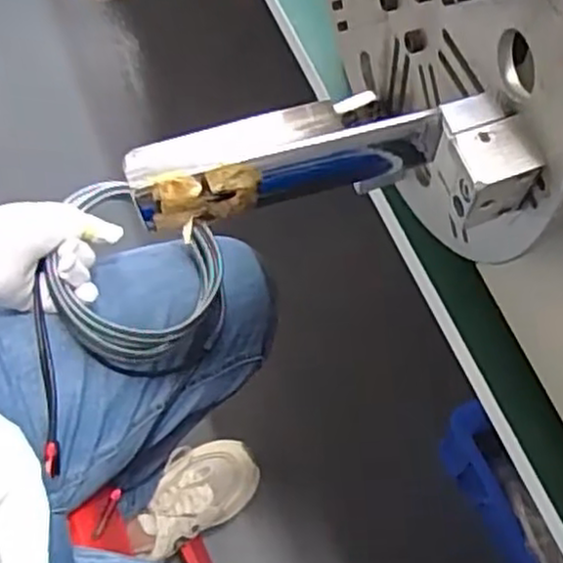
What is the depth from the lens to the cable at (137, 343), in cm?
58.5
